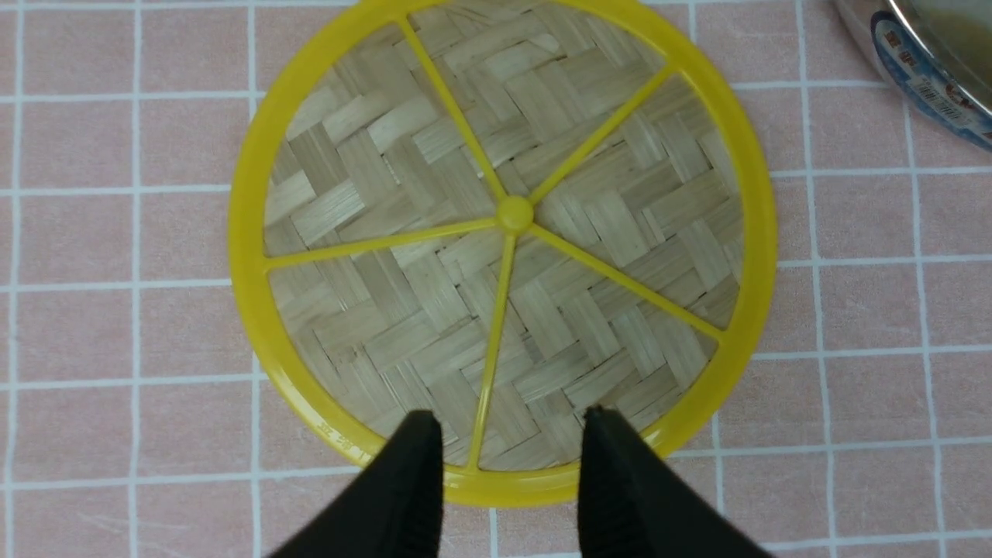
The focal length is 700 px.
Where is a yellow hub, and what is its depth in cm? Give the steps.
Pixel: (514, 211)
Opposite edges: (514, 196), (514, 235)
Span in the image = 235 - 196 = 39 px
True span: about 1.5 cm
Depth = focal length * true span / span in the image = 700 * 1.5 / 39 = 26.9 cm
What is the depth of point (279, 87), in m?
0.284
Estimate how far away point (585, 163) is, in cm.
27.8
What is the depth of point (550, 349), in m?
0.272
